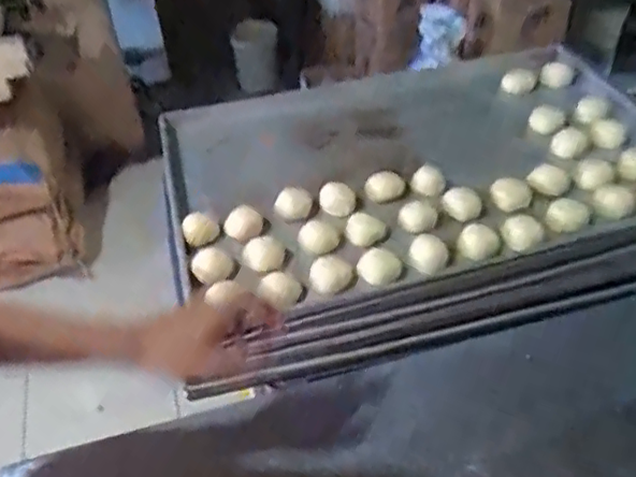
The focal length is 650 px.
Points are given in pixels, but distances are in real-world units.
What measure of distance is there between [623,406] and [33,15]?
5.892ft

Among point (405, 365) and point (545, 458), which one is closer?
point (545, 458)

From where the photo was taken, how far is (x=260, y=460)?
0.675 m

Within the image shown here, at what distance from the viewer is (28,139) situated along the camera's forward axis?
177.6cm

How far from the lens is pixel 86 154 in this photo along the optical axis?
208.1 cm

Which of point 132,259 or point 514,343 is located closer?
point 514,343

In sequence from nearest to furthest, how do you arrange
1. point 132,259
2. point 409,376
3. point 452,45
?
point 409,376
point 452,45
point 132,259

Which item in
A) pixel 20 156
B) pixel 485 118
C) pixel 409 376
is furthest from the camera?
pixel 20 156

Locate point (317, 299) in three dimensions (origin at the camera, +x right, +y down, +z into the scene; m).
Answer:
(-0.001, 0.069, 0.741)

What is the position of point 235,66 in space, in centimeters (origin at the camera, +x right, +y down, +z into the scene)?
(-35.0, -73.5, 276.1)

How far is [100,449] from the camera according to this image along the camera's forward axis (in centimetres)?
68.8

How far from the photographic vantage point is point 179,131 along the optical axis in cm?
102.2

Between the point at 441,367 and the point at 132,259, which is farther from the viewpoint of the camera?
the point at 132,259

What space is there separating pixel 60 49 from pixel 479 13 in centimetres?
119.1

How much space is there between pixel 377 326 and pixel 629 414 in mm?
283

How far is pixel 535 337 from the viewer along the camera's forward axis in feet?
2.522

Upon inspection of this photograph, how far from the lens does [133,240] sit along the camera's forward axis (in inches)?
81.26

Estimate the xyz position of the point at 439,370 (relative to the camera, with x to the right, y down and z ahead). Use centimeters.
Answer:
(13.9, 15.0, 73.9)

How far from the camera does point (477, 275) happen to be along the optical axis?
0.773 m

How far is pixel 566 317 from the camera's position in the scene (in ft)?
2.556

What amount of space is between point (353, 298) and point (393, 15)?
44.64 inches

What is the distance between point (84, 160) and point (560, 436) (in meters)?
1.790

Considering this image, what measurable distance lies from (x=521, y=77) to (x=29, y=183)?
1.388m
